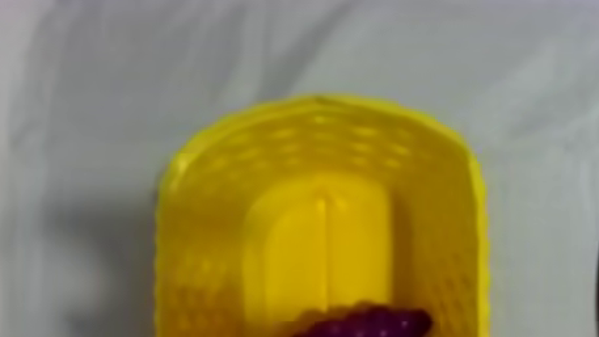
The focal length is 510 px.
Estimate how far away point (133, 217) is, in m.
0.394
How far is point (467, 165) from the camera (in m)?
0.278
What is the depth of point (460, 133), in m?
0.391
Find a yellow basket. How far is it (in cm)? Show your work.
Position in the image: (198, 314)
Edge pixels: (155, 276), (487, 259)
Apparent span = √((487 - 155)² + (276 - 259)²) = 332 px
True span ≈ 18.9 cm
Depth = focal length × true span / apparent span = 510 × 18.9 / 332 = 29.0 cm
